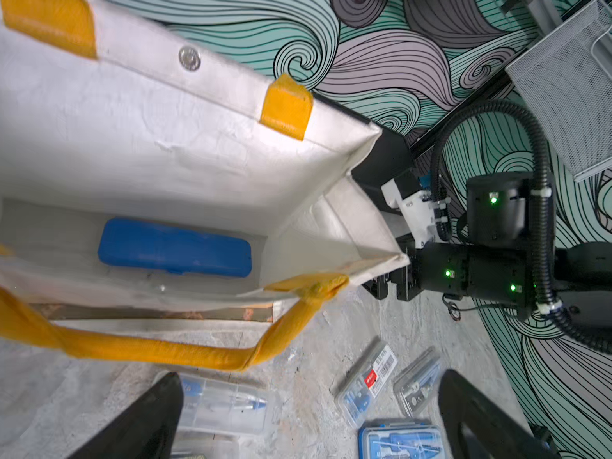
> Is the blue case at column 137, row 243 skinnier than 9cm?
(A) Yes
(B) No
(A) Yes
> For the bag at column 98, row 120 to reach the blue case at column 137, row 243, which vertical direction in the image does it need to move?
(A) down
(B) up
(A) down
> hey, quick one: which side does the blue case at column 137, row 243 need to scoot toward to be centred horizontally in the picture?
(A) right
(B) left
(A) right
> If the gripper picked up the blue case at column 137, row 243, would it bring it closer to the camera or farther from the camera to place it at the bag at column 98, row 120?
(A) closer
(B) farther
(A) closer
